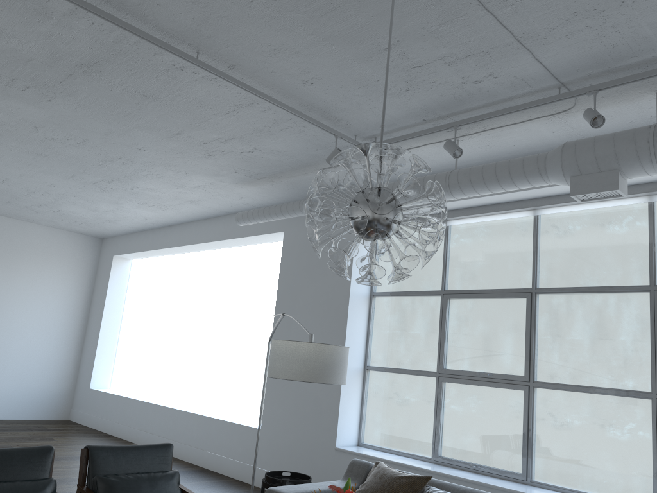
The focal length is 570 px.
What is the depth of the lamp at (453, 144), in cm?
411.7
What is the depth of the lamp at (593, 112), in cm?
343.7
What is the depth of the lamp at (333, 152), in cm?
450.4
